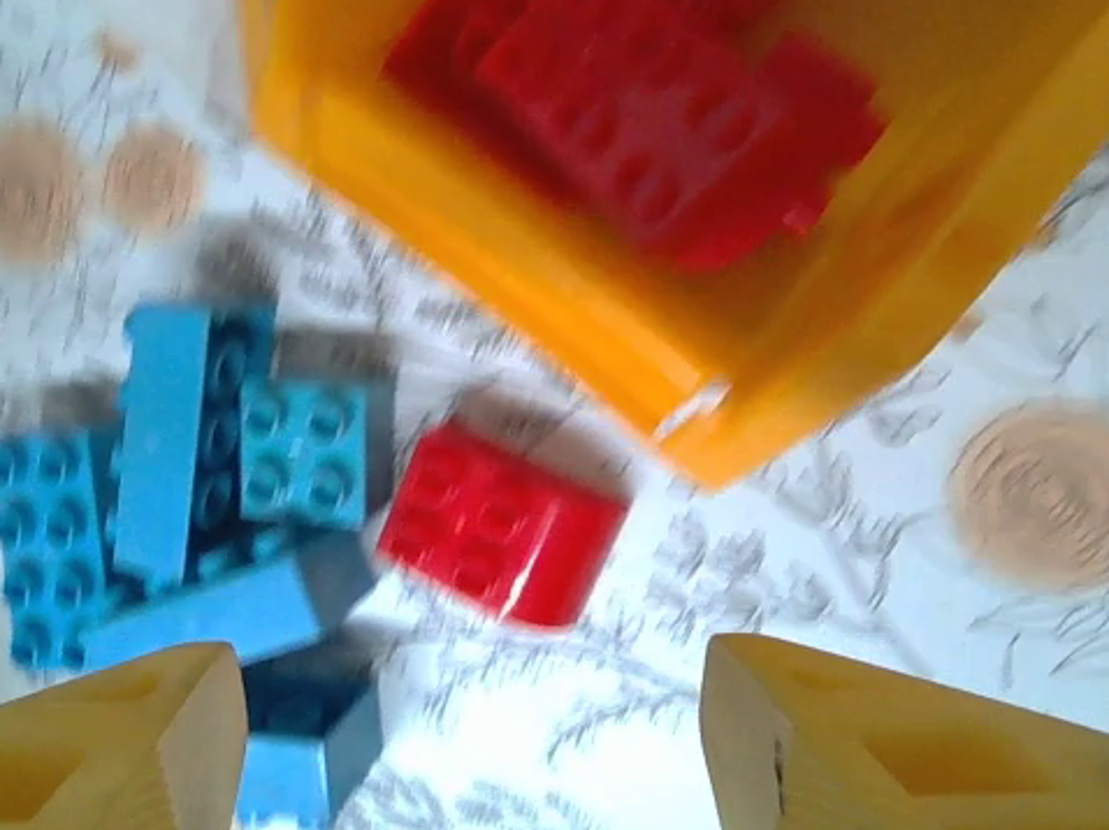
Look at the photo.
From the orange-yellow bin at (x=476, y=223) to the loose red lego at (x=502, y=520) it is 6.7 cm.
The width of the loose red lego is 3.2 cm.
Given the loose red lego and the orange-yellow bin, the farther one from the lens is the loose red lego.
